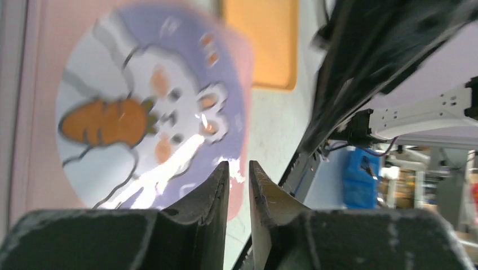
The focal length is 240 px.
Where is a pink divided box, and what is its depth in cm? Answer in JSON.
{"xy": [133, 112], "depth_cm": 14.8}
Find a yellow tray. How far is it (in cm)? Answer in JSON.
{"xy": [264, 19], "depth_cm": 37.4}
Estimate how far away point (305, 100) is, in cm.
55.0
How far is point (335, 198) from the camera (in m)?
0.84
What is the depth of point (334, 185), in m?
0.82
